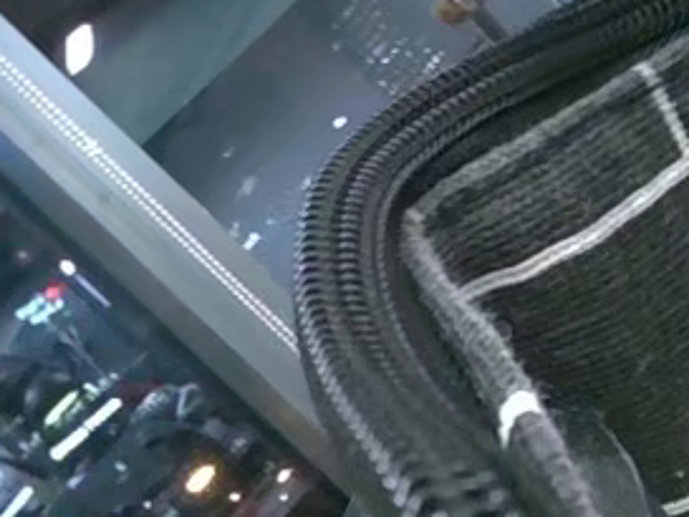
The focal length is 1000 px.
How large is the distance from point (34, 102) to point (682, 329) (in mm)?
813

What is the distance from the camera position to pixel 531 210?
9.9 cm

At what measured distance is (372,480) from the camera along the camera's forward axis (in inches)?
2.67

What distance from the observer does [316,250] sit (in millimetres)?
83

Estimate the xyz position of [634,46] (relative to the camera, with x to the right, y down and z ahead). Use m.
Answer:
(0.031, -0.022, 0.109)

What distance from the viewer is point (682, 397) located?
110 mm

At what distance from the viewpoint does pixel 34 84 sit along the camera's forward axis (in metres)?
0.855

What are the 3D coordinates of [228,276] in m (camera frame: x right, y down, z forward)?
(-0.101, 0.018, 0.883)

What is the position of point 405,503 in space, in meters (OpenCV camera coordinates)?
(0.004, 0.016, 0.065)

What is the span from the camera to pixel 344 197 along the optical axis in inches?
3.44

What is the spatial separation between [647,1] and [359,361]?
60 millimetres

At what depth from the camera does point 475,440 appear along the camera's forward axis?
0.067 m

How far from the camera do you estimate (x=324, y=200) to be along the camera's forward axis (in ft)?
0.286

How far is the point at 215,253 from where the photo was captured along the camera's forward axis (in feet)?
2.896

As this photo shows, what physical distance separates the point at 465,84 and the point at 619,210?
0.069 feet
